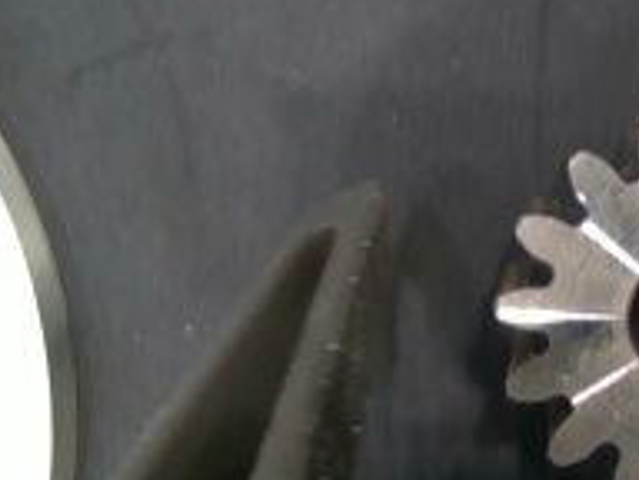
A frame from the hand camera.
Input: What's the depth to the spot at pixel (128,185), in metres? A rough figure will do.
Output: Roughly 0.14 m.
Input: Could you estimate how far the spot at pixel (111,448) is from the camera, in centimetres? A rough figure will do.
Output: Somewhere near 15 cm.
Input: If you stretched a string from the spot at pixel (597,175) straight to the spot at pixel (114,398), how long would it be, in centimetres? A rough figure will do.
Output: About 7 cm apart.
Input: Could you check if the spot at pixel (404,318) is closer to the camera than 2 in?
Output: No.
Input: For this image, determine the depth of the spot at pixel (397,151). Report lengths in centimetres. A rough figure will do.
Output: About 13 cm from the camera.
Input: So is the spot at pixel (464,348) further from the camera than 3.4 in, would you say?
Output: Yes.
